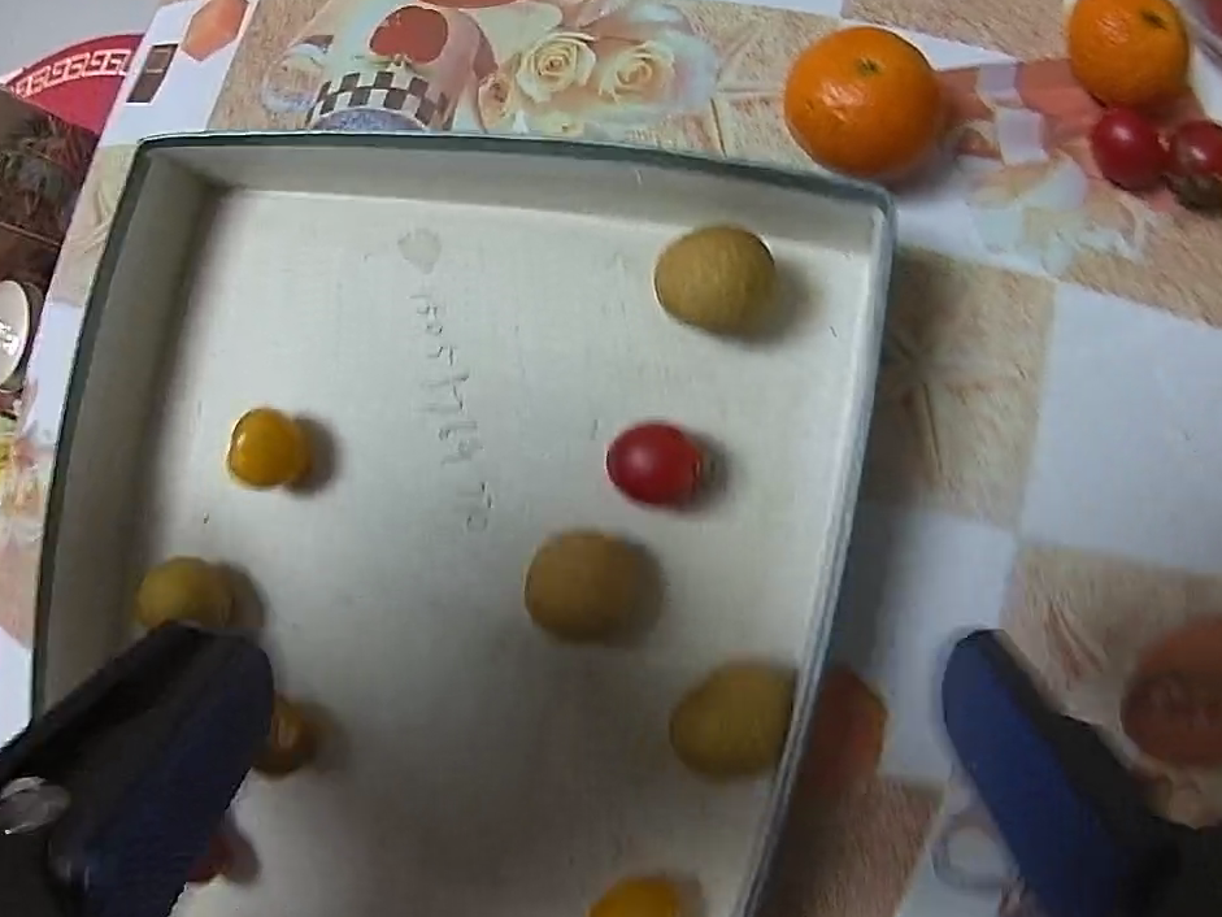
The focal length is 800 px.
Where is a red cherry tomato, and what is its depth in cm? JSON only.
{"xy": [657, 466], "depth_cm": 17.1}
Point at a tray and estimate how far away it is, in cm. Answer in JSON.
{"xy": [455, 308], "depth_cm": 20.3}
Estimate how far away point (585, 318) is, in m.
0.196
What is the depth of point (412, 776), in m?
0.189
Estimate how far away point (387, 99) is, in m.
0.222
